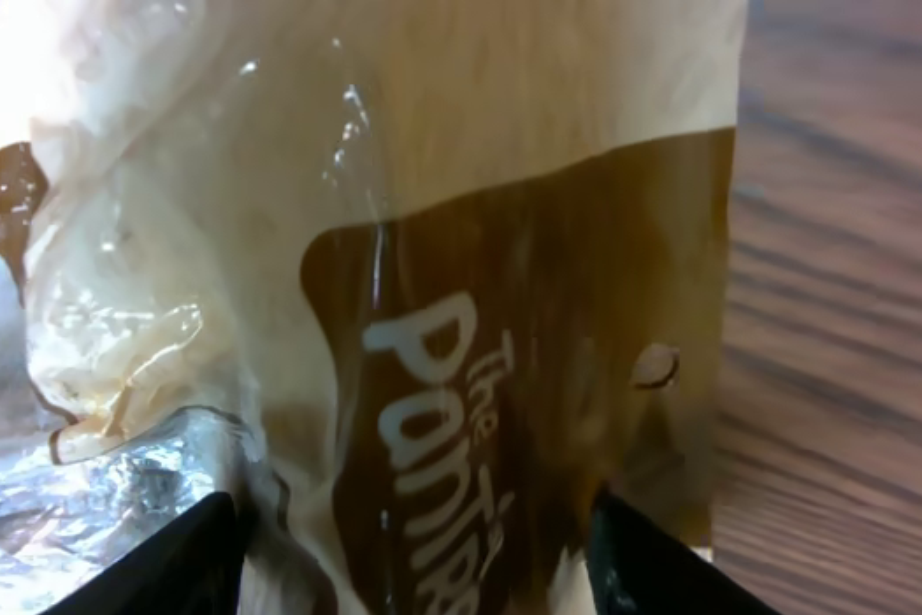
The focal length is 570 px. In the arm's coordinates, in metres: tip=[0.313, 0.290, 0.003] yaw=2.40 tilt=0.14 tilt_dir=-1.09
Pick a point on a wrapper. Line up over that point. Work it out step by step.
Wrapper: at (381, 343)
Spot straight below the gripper: (420, 523)
Error right in the image ≈ -0.004 m
Error up in the image ≈ 0.036 m
Image right, in the arm's axes = (cos(yaw), sin(yaw)) = (cos(2.40), sin(2.40)) = (-0.737, 0.675)
Image up, in the arm's axes = (-sin(yaw), cos(yaw)) = (-0.675, -0.737)
Move = error right · image right + error up · image up = -0.004 · (-0.737, 0.675) + 0.036 · (-0.675, -0.737) = (-0.021, -0.029) m
Target = tip + move = (0.313, 0.290) + (-0.021, -0.029) = (0.292, 0.261) m
Length of the move = √((-0.021)² + (-0.029)²) = 0.036 m
Lined up already (within 0.02 m)? 0.036 ≥ 0.02, so no
